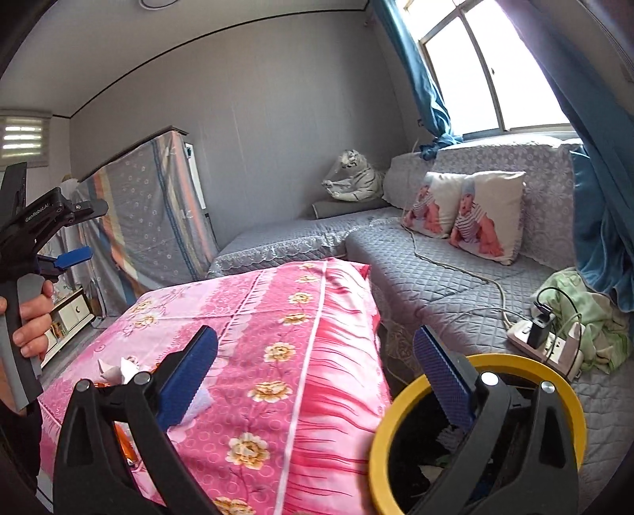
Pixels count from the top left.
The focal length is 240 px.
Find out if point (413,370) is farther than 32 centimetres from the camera yep
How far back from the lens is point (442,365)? about 8.3 centimetres
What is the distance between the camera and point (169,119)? about 204.7 centimetres
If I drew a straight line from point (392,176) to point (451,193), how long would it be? about 108.1 centimetres
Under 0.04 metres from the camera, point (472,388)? nope
